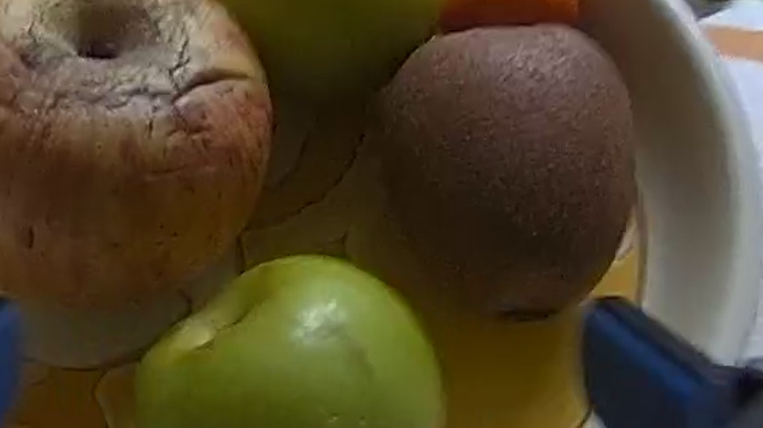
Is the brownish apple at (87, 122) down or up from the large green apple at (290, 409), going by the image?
up

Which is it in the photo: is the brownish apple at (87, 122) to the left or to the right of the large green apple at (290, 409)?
left

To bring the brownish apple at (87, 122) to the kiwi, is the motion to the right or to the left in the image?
right

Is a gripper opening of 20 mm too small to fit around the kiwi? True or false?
true

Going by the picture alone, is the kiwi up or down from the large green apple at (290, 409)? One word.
up

